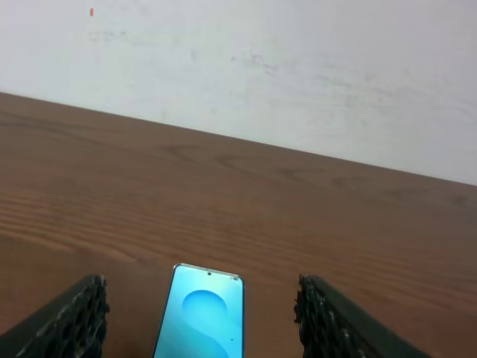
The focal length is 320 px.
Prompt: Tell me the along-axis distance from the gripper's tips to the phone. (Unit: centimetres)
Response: 10.2cm

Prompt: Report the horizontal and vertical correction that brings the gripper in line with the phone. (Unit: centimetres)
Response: right: 0.1cm / down: 14.7cm

